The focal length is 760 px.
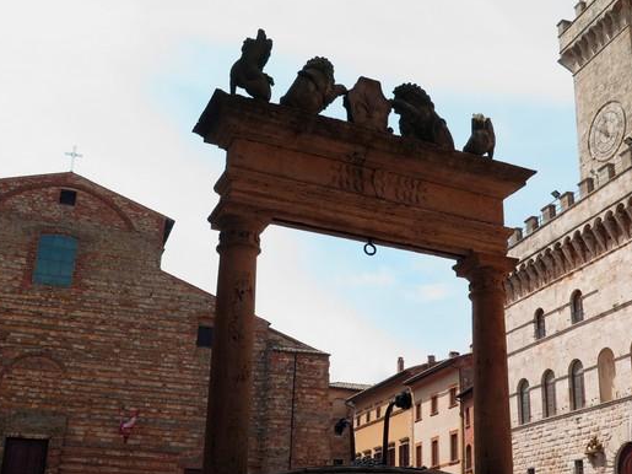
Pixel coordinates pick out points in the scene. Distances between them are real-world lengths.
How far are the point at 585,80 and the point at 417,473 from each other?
30941mm

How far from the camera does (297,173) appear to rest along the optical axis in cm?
807

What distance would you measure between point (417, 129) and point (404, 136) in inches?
16.1

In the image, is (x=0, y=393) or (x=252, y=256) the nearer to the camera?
(x=252, y=256)

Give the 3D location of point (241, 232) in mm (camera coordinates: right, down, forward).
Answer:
(-742, -40, 7683)

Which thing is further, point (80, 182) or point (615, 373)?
point (80, 182)

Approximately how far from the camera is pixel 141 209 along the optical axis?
34275 millimetres

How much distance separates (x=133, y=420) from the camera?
30.1 meters

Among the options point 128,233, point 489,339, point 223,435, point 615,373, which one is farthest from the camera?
point 128,233

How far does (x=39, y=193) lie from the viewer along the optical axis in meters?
33.3

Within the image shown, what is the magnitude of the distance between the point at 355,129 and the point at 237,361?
2.78 metres

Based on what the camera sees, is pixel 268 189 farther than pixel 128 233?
No

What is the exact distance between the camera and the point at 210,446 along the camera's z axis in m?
7.13

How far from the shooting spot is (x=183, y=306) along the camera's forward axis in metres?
32.7

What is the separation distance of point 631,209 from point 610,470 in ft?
29.3

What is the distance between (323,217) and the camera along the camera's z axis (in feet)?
26.4

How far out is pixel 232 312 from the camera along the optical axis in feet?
24.4

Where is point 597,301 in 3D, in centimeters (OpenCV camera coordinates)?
(1022, 234, 2690)

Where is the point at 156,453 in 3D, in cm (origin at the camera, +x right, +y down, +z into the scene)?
(-622, 849, 3004)

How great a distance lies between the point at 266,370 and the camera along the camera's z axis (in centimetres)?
3185

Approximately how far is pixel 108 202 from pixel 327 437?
13.9 m

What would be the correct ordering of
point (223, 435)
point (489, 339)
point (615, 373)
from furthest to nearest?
point (615, 373) > point (489, 339) > point (223, 435)

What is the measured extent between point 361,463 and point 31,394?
25090 millimetres
